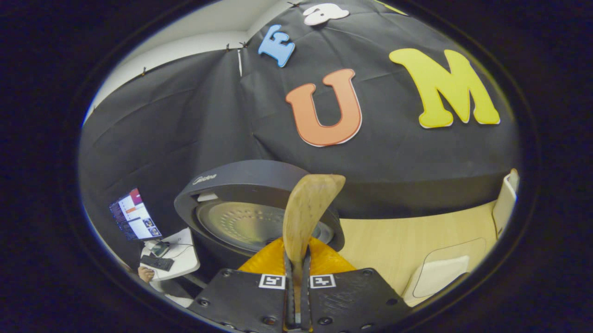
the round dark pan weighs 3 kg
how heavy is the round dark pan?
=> the round dark pan weighs 3 kg.
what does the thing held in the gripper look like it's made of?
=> it looks like it's made of wood.
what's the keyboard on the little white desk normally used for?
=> typing on a computer
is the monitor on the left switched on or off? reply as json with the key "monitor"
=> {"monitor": "on"}
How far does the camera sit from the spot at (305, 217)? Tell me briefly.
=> It's about 92 mm away.
